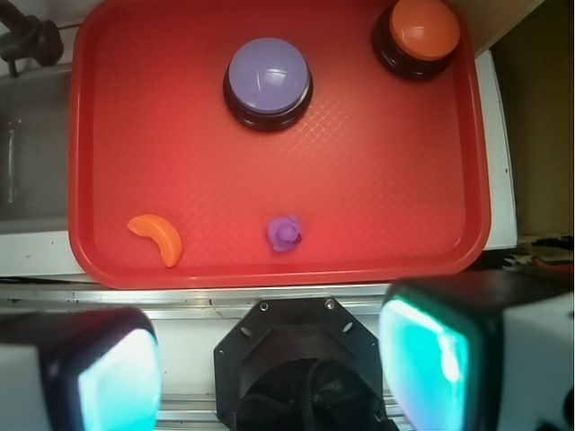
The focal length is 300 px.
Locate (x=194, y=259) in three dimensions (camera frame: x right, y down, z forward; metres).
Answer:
(-0.078, 0.040, 0.292)

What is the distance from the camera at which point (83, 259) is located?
276 millimetres

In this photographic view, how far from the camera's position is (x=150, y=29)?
30.0 cm

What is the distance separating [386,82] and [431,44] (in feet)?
0.173

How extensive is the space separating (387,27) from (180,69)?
211 millimetres

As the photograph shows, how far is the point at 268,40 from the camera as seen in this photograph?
0.263 metres

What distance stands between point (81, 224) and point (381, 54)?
1.124 ft

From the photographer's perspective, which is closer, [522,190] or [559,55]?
[559,55]

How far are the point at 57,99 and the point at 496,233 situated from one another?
49.0 centimetres

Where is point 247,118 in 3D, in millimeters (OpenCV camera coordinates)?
(-25, -98, 284)

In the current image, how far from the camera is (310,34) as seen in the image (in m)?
0.300

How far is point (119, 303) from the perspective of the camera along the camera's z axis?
287 millimetres

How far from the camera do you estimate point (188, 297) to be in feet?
0.941

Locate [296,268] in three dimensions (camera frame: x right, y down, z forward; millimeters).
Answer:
(23, 47, 285)

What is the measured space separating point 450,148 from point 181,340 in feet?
1.095

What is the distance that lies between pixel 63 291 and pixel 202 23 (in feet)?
1.029

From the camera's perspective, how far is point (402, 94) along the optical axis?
0.300 meters

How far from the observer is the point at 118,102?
29.8 centimetres

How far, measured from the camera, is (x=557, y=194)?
0.260m
